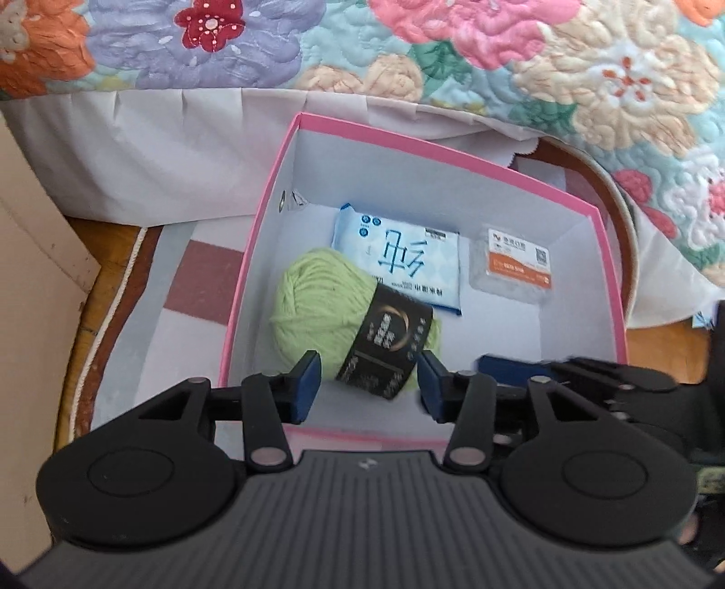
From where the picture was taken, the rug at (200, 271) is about 26.8 centimetres away.
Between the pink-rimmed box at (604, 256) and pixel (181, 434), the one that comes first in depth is pixel (181, 434).
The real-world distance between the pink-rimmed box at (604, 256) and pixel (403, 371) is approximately 21.0 centimetres.
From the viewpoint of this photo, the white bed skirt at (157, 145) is 21.3 centimetres away.
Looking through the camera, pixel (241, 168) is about 25.9 centimetres away.
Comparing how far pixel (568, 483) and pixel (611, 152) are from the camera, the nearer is pixel (568, 483).
